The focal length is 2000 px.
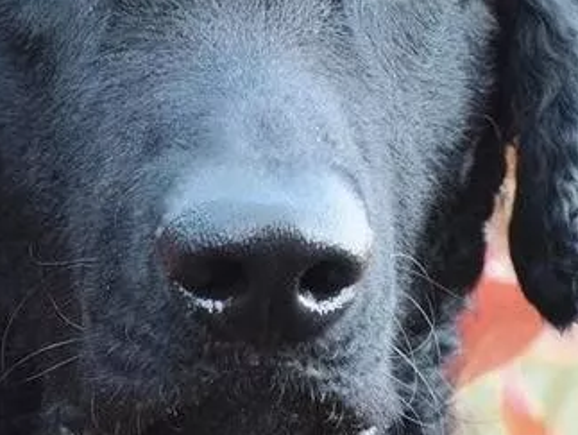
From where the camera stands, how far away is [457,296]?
10.8ft

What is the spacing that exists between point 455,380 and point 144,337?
91cm

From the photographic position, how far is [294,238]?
2.37 metres

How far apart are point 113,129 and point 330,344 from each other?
1.43ft

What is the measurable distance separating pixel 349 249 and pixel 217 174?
19cm

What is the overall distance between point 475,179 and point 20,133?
0.80 m

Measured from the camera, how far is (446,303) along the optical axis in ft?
10.7

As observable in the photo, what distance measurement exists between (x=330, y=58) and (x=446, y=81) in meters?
0.31

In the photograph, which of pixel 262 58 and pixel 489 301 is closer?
pixel 262 58

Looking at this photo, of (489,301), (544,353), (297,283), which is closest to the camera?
(297,283)

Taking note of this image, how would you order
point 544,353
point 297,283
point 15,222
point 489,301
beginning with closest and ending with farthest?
point 297,283 < point 15,222 < point 489,301 < point 544,353

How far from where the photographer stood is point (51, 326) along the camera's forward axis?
9.48 ft

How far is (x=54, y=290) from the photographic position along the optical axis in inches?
112

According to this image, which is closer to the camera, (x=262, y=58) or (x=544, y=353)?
(x=262, y=58)

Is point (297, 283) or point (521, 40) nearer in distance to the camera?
point (297, 283)

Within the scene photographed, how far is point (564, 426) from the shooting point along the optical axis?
6.48 m

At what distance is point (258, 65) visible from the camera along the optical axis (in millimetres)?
2686

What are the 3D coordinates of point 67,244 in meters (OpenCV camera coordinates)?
(-0.31, 0.04, 2.79)

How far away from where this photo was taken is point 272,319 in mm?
2476

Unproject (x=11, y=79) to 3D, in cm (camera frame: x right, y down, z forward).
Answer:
(-41, -20, 291)

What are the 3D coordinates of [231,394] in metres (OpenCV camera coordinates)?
(-0.07, 0.23, 2.57)

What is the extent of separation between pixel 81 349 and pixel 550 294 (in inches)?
34.7

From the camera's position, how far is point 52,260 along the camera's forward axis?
2837mm
